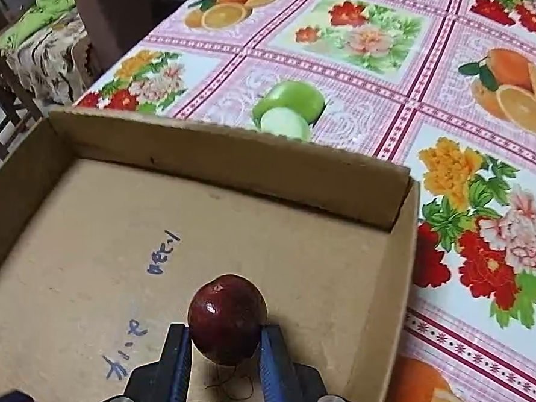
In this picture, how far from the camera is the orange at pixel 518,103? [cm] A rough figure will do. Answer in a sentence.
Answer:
From where the picture was taken, the orange at pixel 518,103 is about 17cm away.
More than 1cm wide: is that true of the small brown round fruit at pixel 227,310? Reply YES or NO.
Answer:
YES
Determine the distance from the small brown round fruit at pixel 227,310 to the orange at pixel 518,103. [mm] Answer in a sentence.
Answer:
As the crow flies, the small brown round fruit at pixel 227,310 to the orange at pixel 518,103 is 222mm.
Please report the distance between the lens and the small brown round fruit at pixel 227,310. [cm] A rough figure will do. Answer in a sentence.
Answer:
The range from the camera to the small brown round fruit at pixel 227,310 is 11cm.
